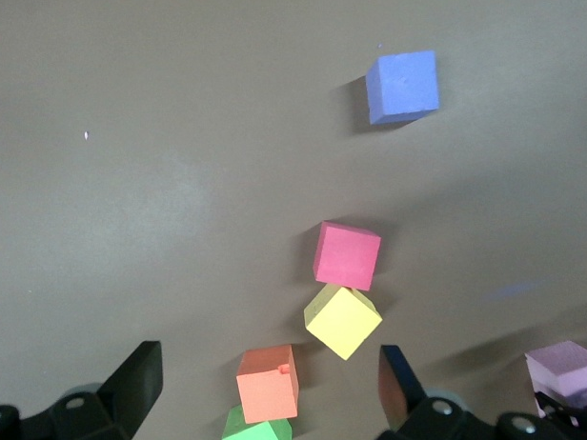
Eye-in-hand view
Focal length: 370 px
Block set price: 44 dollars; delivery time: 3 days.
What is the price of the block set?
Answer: 44 dollars
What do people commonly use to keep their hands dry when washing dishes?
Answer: Rubber gloves
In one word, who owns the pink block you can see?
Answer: Unknown
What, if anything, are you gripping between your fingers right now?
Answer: Nothing, the fingers are apart
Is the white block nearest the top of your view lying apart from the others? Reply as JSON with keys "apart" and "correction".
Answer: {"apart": true, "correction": "The block nearest the top is blue, not white."}
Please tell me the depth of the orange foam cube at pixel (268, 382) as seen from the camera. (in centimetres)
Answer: Roughly 40.7 centimetres
